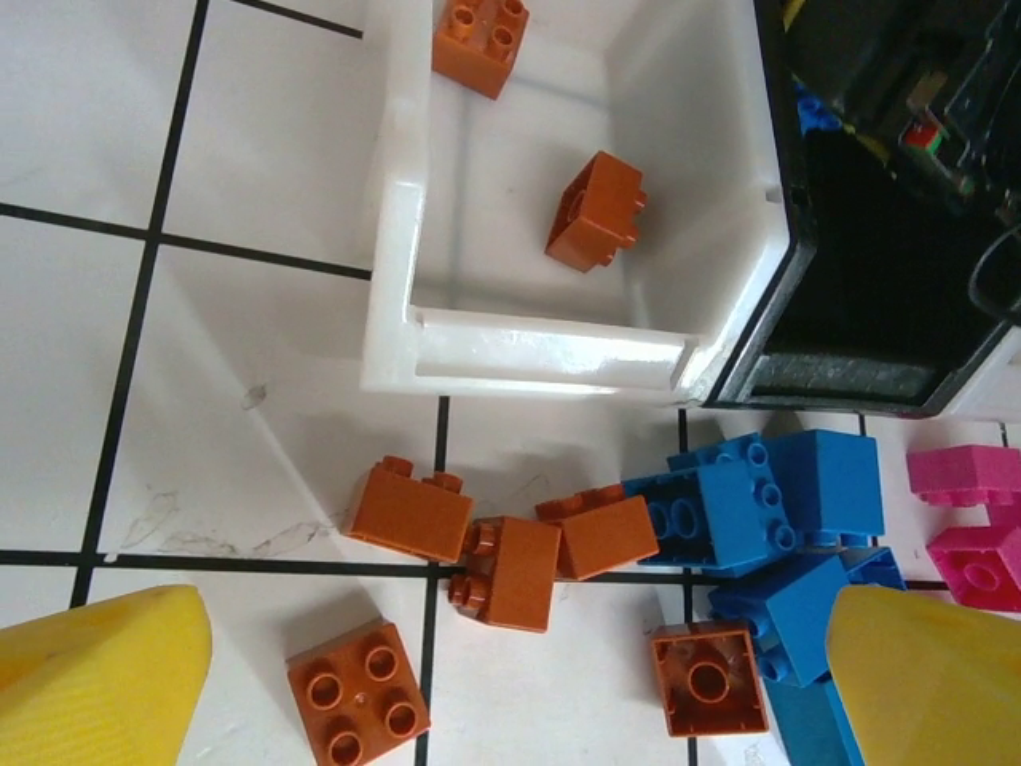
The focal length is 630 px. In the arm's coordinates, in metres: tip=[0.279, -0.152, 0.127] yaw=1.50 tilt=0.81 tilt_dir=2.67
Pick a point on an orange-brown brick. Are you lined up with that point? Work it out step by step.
Orange-brown brick: pixel (402, 514)
Where the gripper would land, going straight down: (372, 587)
Gap right in the picture ≈ 0.003 m
Gap up in the picture ≈ 0.021 m
Picture right, in the arm's axes = (cos(yaw), sin(yaw)) = (cos(1.50), sin(1.50)) = (0.071, 0.997)
Picture up, in the arm's axes = (-sin(yaw), cos(yaw)) = (-0.997, 0.071)
Move = gap right · picture right + gap up · picture up = 0.003 · (0.071, 0.997) + 0.021 · (-0.997, 0.071) = (-0.021, 0.004) m
New position = tip + move = (0.279, -0.152) + (-0.021, 0.004) = (0.258, -0.148) m
Length of the move = √((-0.021)² + 0.004²) = 0.021 m
Lined up (within 0.02 m)? 0.021 ≥ 0.02, so no
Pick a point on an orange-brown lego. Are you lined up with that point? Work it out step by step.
Orange-brown lego: pixel (356, 690)
Where the gripper would land, going straight down: (372, 587)
Gap right in the picture ≈ -0.006 m
Gap up in the picture ≈ -0.027 m
Picture right, in the arm's axes = (cos(yaw), sin(yaw)) = (cos(1.50), sin(1.50)) = (0.071, 0.997)
Picture up, in the arm's axes = (-sin(yaw), cos(yaw)) = (-0.997, 0.071)
Move = gap right · picture right + gap up · picture up = -0.006 · (0.071, 0.997) + (-0.027) · (-0.997, 0.071) = (0.026, -0.008) m
New position = tip + move = (0.279, -0.152) + (0.026, -0.008) = (0.305, -0.160) m
Length of the move = √(0.026² + (-0.008)²) = 0.027 m
Lined up (within 0.02 m)? 0.027 ≥ 0.02, so no
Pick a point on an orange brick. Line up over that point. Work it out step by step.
Orange brick: pixel (504, 589)
Where the gripper would land, going straight down: (372, 587)
Gap right in the picture ≈ 0.033 m
Gap up in the picture ≈ 0.000 m
Picture right, in the arm's axes = (cos(yaw), sin(yaw)) = (cos(1.50), sin(1.50)) = (0.071, 0.997)
Picture up, in the arm's axes = (-sin(yaw), cos(yaw)) = (-0.997, 0.071)
Move = gap right · picture right + gap up · picture up = 0.033 · (0.071, 0.997) + 0.000 · (-0.997, 0.071) = (0.002, 0.033) m
New position = tip + move = (0.279, -0.152) + (0.002, 0.033) = (0.281, -0.119) m
Length of the move = √(0.002² + 0.033²) = 0.033 m
Already lined up (within 0.02 m)? 0.033 ≥ 0.02, so no
